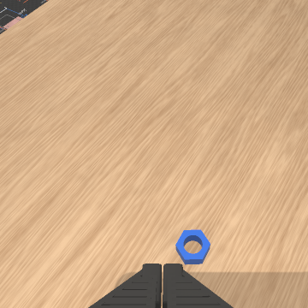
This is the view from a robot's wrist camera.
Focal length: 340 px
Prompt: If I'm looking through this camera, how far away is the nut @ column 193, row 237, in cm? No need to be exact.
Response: 45cm

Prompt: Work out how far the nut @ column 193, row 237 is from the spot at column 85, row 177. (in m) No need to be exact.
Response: 0.19m

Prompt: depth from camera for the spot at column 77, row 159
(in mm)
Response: 552mm

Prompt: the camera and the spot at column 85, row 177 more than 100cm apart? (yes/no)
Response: No

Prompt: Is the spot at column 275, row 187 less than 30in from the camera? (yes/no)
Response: Yes

